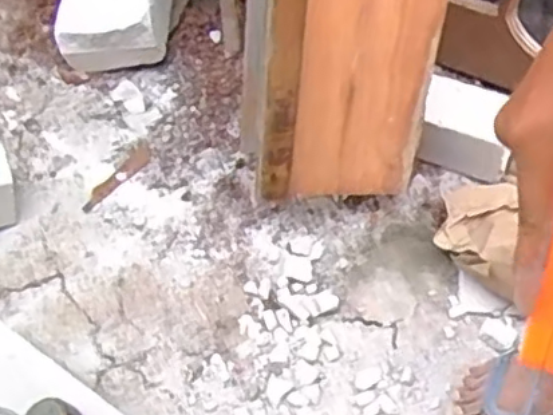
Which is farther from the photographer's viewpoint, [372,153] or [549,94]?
[372,153]

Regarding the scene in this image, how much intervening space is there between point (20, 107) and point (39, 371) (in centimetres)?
57.3

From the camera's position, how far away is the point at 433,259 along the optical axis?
1.283 metres

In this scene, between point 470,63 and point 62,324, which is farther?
point 470,63

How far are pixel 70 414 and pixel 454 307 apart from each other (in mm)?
647

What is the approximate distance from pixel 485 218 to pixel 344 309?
0.873ft

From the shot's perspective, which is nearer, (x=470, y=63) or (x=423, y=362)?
(x=423, y=362)

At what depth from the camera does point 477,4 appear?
1332 millimetres

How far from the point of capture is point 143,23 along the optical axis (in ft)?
4.408

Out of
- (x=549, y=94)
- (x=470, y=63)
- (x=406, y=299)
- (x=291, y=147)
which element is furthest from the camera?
(x=470, y=63)

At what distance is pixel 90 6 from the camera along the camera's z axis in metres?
1.372

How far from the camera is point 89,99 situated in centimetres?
140.3

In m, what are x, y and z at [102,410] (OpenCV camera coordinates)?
(-0.220, 0.256, 0.934)

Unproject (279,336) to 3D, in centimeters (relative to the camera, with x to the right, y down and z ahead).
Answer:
(0.4, 20.9, 121.4)

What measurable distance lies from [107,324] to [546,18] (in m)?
0.917

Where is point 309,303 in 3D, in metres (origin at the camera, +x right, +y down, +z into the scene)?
(0.055, 0.159, 1.250)

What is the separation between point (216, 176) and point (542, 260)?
3.331 feet

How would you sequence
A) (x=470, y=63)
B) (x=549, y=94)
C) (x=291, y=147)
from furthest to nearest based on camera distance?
(x=470, y=63) → (x=291, y=147) → (x=549, y=94)

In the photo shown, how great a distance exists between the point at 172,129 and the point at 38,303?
15.71 inches

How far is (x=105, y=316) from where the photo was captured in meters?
1.187

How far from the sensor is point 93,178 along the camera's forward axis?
129.7 cm

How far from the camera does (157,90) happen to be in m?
1.410

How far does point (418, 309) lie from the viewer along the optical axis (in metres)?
1.237
